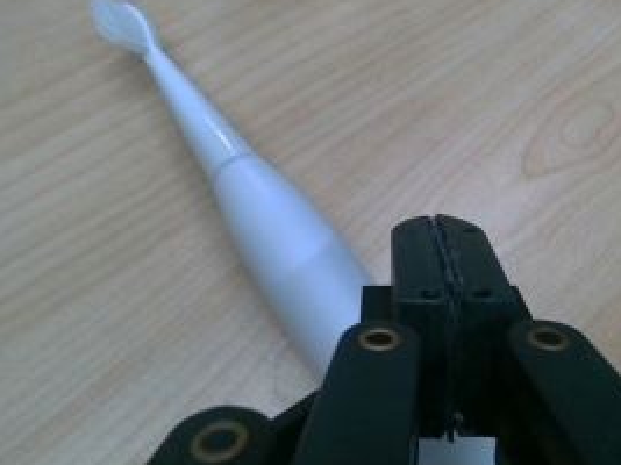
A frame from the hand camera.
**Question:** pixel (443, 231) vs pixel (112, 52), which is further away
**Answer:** Pixel (112, 52) is the more distant one.

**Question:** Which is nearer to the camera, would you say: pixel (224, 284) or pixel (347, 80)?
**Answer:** Should be pixel (224, 284).

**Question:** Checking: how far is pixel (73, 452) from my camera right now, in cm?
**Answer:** 12.8 centimetres, roughly.

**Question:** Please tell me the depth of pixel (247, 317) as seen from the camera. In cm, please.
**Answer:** 14.0 centimetres from the camera.

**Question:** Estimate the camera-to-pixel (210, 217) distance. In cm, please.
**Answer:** Around 15.5 centimetres.

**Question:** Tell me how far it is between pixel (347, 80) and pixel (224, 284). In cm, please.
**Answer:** Estimated: 8.2 centimetres.

